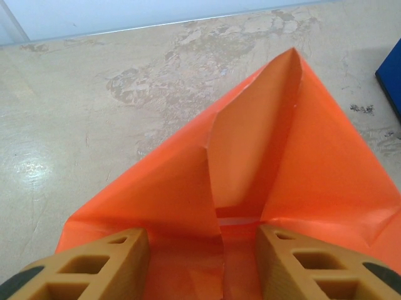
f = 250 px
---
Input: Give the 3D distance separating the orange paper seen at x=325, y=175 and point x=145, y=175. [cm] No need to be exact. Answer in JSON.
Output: {"estimate_cm": 6}
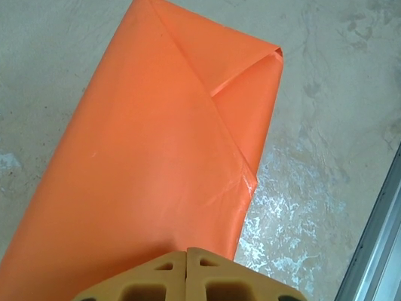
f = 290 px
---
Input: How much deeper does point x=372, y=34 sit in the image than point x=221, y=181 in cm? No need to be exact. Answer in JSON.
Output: {"estimate_cm": 28}
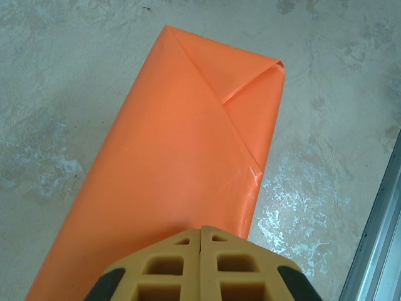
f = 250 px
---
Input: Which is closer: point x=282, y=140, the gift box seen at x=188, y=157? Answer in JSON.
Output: {"estimate": "gift box seen at x=188, y=157"}
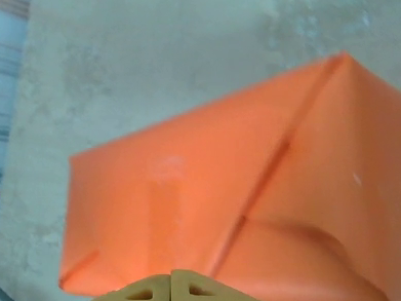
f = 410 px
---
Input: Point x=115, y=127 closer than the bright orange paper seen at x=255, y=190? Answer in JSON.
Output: {"estimate": false}
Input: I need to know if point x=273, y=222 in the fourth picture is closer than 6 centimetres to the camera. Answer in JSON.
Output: {"estimate": false}
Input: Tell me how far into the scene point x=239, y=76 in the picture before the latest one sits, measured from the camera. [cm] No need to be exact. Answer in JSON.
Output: {"estimate_cm": 12}
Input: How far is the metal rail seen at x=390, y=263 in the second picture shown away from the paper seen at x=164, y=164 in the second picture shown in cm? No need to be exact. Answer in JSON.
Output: {"estimate_cm": 31}
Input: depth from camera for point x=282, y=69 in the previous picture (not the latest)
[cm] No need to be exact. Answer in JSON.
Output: {"estimate_cm": 12}
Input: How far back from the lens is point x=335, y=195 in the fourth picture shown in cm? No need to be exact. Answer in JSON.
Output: {"estimate_cm": 10}
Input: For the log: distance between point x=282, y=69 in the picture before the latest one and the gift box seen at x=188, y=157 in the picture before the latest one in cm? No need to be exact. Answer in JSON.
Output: {"estimate_cm": 7}
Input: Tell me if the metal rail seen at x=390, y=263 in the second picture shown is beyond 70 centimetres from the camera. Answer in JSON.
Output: {"estimate": false}
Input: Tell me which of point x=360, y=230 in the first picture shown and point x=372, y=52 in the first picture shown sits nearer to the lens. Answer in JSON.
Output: {"estimate": "point x=360, y=230 in the first picture shown"}
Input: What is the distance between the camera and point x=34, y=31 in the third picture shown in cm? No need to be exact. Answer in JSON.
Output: {"estimate_cm": 27}
